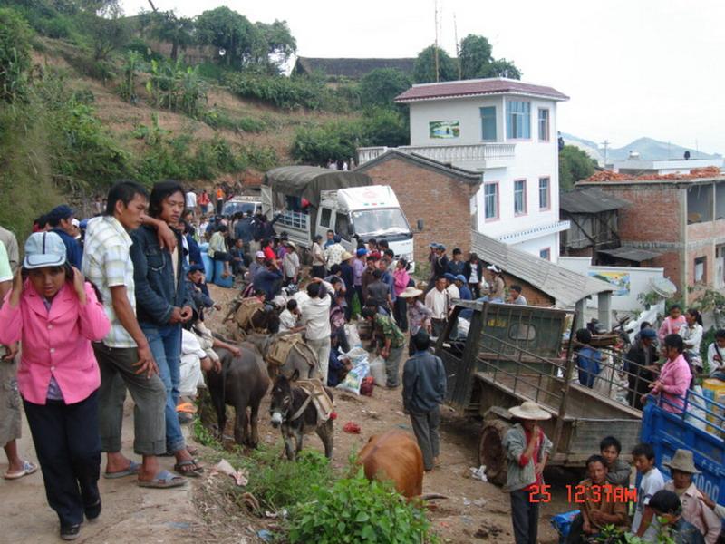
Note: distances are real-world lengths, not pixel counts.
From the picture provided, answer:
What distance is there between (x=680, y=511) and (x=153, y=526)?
410 cm

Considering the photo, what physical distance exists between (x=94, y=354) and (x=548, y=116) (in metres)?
31.2

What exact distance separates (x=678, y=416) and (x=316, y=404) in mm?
3763

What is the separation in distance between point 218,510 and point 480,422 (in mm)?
6839

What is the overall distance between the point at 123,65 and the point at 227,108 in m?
5.81

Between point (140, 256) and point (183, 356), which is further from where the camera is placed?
point (183, 356)

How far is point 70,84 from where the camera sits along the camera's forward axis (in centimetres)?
3597

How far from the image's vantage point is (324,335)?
11719 millimetres

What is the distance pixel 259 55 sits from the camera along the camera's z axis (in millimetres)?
49562

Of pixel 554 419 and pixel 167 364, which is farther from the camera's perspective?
pixel 554 419

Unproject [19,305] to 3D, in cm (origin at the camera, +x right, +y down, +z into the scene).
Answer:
(-202, 20, 472)

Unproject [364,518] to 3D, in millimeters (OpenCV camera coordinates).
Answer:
(15, 1602, 5207)

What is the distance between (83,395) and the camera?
15.6 ft

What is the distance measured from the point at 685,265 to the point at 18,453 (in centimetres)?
3414

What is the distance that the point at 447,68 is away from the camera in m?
44.7

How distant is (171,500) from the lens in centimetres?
553

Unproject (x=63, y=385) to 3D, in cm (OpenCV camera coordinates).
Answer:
(-175, 67, 468)

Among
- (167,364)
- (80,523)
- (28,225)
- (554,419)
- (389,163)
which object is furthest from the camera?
(389,163)

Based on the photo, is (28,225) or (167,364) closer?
(167,364)

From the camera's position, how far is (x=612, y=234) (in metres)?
37.2

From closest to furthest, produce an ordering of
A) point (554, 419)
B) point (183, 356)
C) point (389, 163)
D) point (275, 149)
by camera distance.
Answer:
point (183, 356) < point (554, 419) < point (389, 163) < point (275, 149)

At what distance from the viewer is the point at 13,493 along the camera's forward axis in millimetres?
5707

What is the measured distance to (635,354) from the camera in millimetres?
11070
